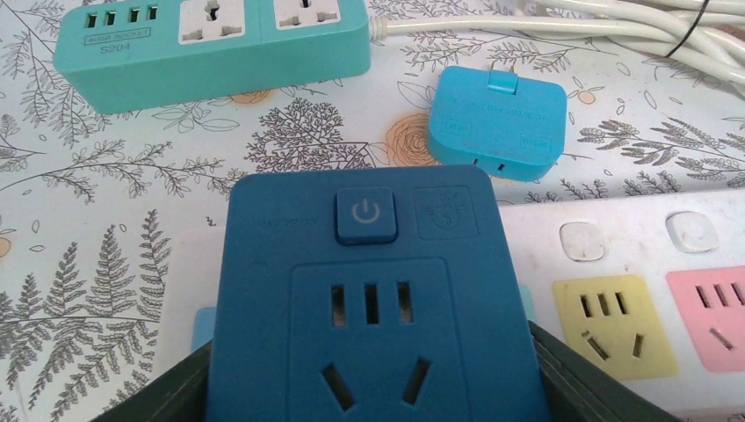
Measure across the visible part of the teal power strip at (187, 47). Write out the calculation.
Physical span ~ 15.5 cm
Edge pixels: (55, 65), (367, 23)
Apparent span = sqrt((367 - 55)**2 + (65 - 23)**2) = 315 px
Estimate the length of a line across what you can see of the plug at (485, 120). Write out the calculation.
Physical span ~ 6.4 cm
Edge pixels: (432, 107), (564, 139)
Apparent span = sqrt((564 - 432)**2 + (139 - 107)**2) = 136 px
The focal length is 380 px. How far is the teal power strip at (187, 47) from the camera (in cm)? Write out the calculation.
Distance = focal length * physical span / apparent span = 380 * 15.5 / 315 = 18.7 cm
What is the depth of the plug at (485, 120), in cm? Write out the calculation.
Distance = focal length * physical span / apparent span = 380 * 6.4 / 136 = 17.9 cm
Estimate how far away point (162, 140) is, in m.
0.200
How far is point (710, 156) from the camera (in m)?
0.191
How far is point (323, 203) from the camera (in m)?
0.087
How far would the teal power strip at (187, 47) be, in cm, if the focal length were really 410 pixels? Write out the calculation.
Distance = focal length * physical span / apparent span = 410 * 15.5 / 315 = 20.2 cm
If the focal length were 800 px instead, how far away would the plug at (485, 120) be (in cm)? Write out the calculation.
Distance = focal length * physical span / apparent span = 800 * 6.4 / 136 = 37.6 cm
